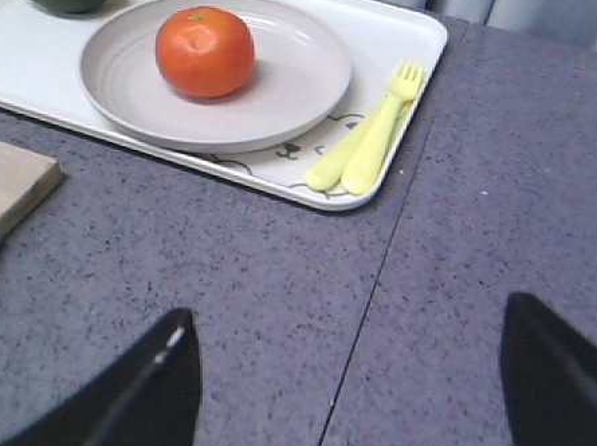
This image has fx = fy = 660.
<question>Which way, right or left, must a person slide the orange at [204, 43] in this image to put it in line with the gripper?</question>
<answer>right</answer>
<question>From the camera's view, is the plate at [299, 81] to the left of my hand? Answer yes or no.</question>
<answer>yes</answer>
